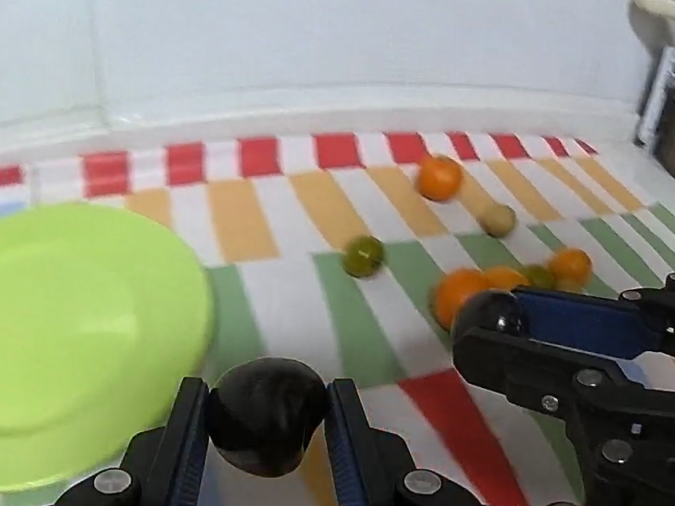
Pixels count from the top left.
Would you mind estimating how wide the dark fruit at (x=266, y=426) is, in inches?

About 1.0 inches, judging by the image.

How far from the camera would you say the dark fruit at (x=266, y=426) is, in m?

Maybe 0.102 meters.

